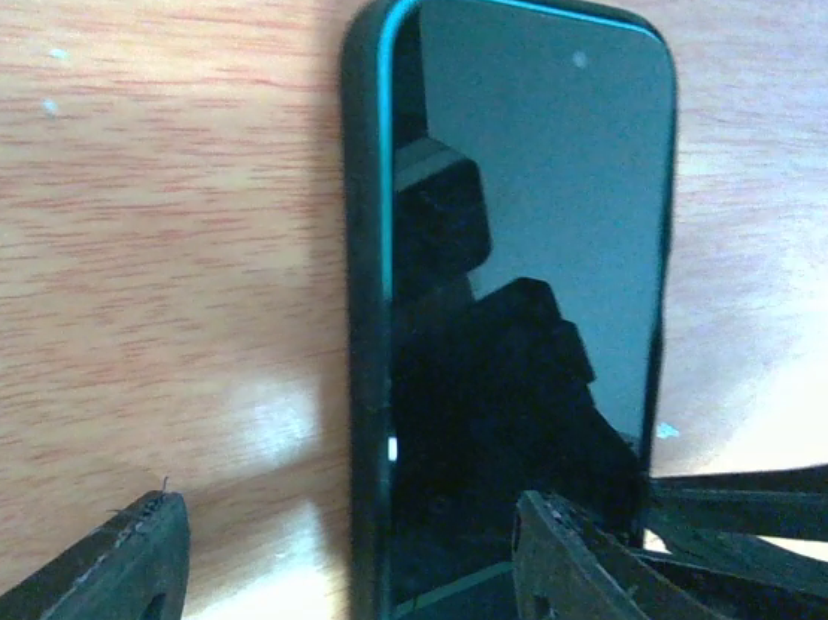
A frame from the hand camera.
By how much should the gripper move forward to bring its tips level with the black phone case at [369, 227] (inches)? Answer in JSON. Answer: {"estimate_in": 0.8}
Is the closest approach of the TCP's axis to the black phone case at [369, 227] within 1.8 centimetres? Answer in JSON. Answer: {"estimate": false}
